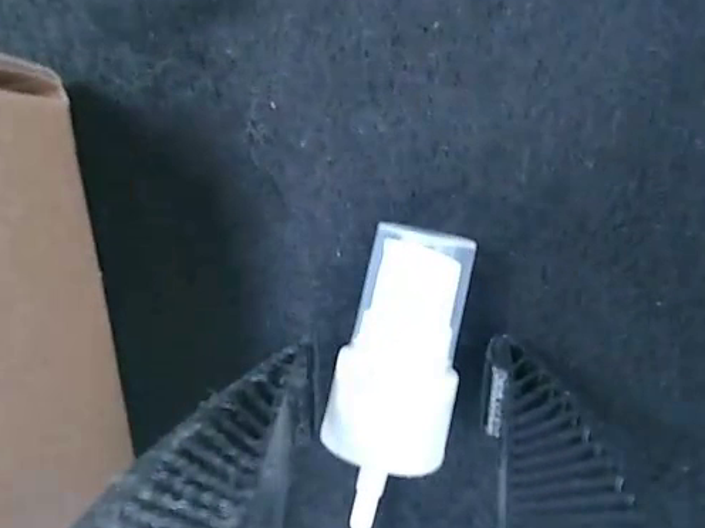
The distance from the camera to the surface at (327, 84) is 12.0 centimeters.
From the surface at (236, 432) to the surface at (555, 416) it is 5.1 centimeters.
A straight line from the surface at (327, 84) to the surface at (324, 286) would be 3.8 centimeters long.
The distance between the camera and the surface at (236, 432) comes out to 10.0 centimeters.
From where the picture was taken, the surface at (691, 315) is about 12.1 centimeters away.
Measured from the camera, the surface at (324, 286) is 12.6 centimeters away.
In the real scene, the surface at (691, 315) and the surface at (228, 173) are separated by 9.2 centimeters, point to point.
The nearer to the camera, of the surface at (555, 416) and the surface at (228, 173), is the surface at (555, 416).
